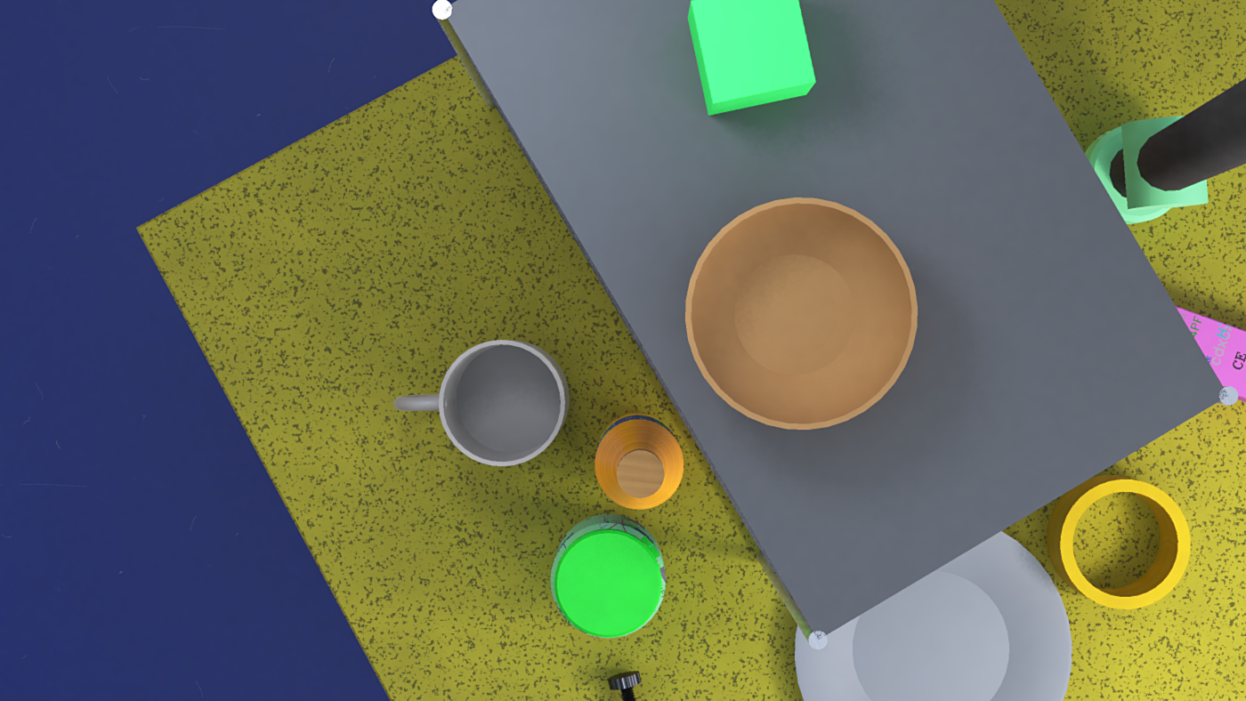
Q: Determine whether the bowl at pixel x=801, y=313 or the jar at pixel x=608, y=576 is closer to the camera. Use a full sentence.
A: Of the bowl at pixel x=801, y=313 and the jar at pixel x=608, y=576, the shallower in depth is the bowl.
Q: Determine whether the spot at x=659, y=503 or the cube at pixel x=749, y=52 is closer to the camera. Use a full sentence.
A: Of the spot at x=659, y=503 and the cube at pixel x=749, y=52, the shallower in depth is the cube at pixel x=749, y=52.
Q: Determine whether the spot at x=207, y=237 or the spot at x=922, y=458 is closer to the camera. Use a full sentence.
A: Of the spot at x=207, y=237 and the spot at x=922, y=458, the shallower in depth is the spot at x=922, y=458.
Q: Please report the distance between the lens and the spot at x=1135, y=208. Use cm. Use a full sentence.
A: From the viewpoint of this photo, the spot at x=1135, y=208 is 137 centimeters away.
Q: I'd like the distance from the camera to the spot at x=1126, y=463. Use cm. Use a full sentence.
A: The spot at x=1126, y=463 has a depth from the camera of 148 centimeters.
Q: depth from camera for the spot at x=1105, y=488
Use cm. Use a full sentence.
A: The camera sees the spot at x=1105, y=488 at a depth of 143 centimeters.
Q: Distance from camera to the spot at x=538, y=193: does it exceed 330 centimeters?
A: No.
